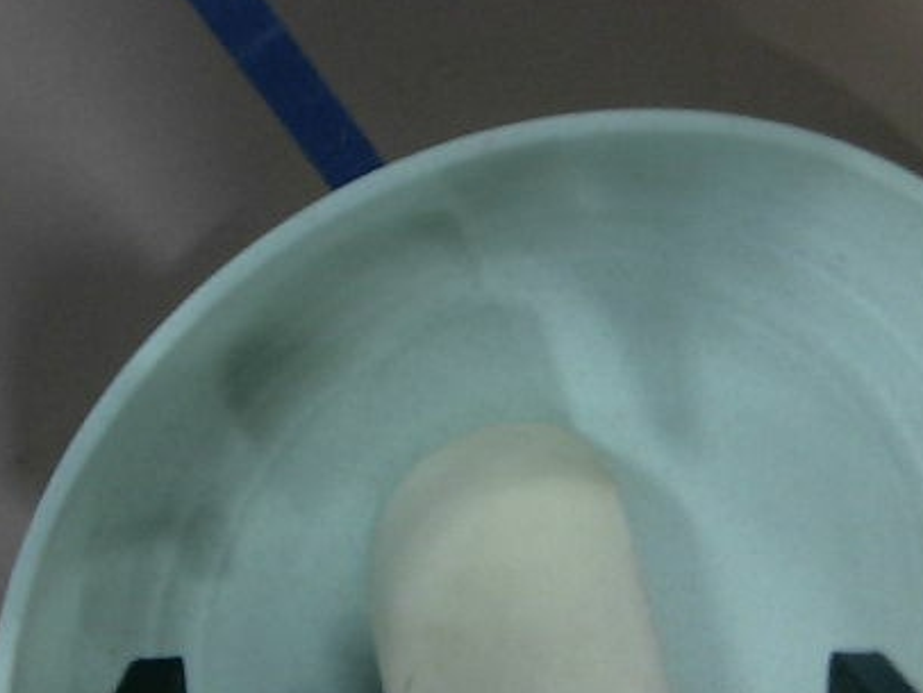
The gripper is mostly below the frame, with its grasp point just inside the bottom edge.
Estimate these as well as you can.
1. If the end effector travels 5 cm straight along where it's pointed, does it stop short of the pale green plate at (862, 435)? Reply YES or NO.
NO.
2. Which way must you shift to be aligned with the pale green plate: left or right?
Right.
